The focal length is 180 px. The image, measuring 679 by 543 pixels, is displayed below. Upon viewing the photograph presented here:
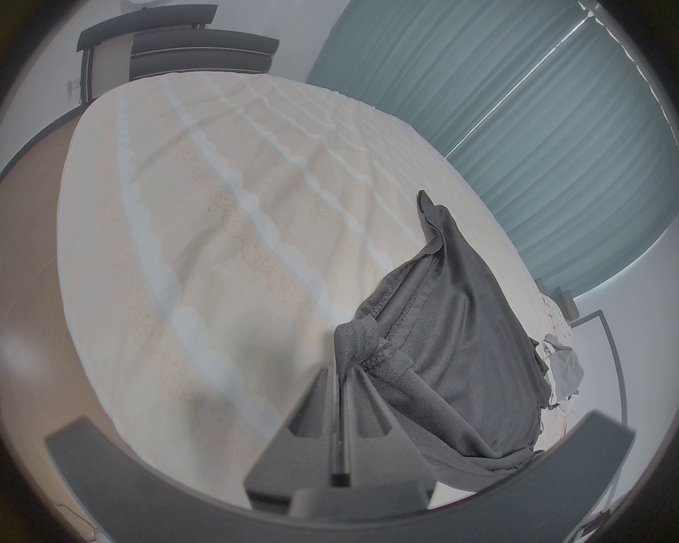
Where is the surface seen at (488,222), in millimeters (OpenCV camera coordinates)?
(628, -207, 626)

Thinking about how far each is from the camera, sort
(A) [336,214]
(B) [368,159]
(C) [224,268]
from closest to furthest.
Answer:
(C) [224,268] → (A) [336,214] → (B) [368,159]

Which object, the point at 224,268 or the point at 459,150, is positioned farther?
the point at 459,150

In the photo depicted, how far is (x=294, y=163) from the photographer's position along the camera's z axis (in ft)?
0.565

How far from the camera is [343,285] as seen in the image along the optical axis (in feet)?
0.436

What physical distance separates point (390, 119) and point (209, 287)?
988 millimetres

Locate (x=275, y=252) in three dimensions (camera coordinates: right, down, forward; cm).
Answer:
(-4.2, -1.3, 11.9)

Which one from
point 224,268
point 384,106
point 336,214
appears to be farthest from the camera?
point 384,106

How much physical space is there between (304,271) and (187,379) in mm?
93

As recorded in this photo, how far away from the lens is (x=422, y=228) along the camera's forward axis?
0.239 m

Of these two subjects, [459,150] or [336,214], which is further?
[459,150]

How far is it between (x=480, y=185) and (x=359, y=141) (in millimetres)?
1415

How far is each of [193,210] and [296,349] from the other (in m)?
0.113

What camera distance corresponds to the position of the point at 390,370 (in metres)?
0.103

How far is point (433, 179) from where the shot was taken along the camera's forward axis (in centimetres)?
42.1

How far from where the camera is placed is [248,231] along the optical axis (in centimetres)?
11.5

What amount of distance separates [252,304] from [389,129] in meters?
0.690

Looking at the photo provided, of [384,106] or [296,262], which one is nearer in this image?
[296,262]

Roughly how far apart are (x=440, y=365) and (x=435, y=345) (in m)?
0.017

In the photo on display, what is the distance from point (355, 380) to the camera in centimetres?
7.6

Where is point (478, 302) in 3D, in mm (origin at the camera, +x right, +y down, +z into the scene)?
(165, 36, 184)

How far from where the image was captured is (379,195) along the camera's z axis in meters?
0.223

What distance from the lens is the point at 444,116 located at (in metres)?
1.003
